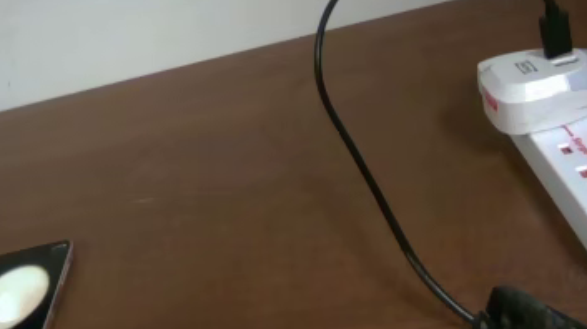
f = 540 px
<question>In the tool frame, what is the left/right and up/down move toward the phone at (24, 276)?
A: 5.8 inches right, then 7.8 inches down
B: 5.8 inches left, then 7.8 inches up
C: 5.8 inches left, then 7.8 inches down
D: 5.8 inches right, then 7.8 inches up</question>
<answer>C: 5.8 inches left, then 7.8 inches down</answer>
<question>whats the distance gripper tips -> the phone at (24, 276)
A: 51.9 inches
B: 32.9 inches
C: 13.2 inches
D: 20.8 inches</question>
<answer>C: 13.2 inches</answer>
